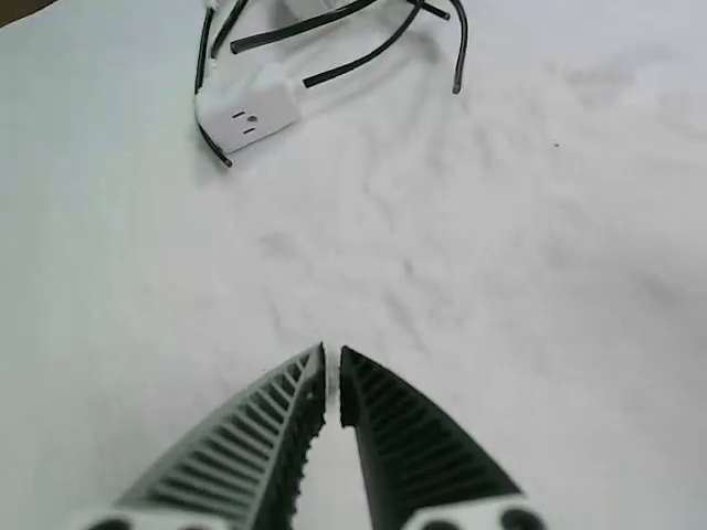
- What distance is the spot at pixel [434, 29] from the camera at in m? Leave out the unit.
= 0.277
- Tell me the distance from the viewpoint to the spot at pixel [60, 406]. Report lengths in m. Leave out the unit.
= 0.230
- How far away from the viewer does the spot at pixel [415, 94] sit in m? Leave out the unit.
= 0.261
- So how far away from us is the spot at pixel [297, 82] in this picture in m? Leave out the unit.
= 0.280
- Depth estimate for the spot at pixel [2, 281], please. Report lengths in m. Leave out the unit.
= 0.271
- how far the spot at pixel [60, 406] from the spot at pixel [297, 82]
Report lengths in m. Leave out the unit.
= 0.204
